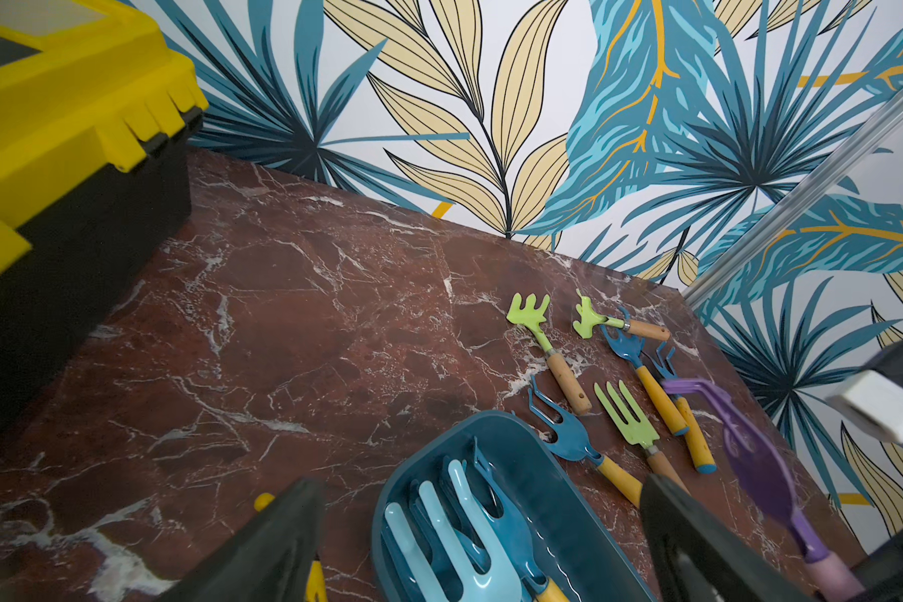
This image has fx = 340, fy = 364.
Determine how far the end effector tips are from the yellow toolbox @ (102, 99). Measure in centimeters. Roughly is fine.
About 33 centimeters.
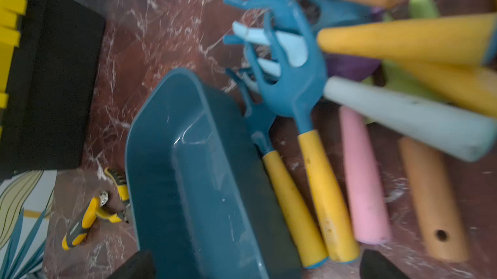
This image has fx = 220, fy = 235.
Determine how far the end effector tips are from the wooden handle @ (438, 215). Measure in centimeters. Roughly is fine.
About 13 centimeters.
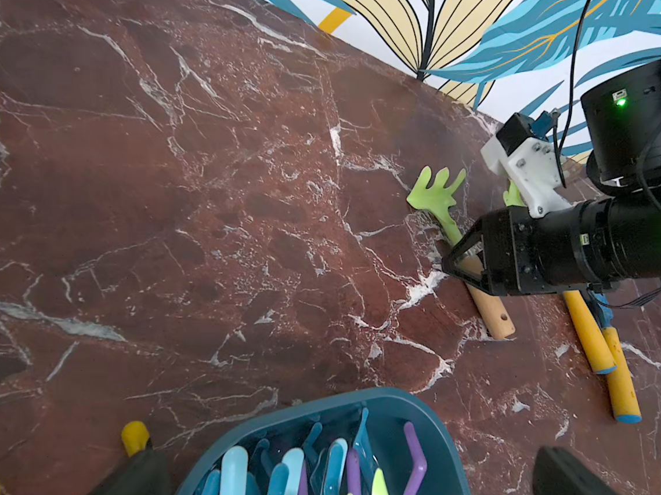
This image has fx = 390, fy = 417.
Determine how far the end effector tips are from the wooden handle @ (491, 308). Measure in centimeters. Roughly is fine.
About 32 centimeters.
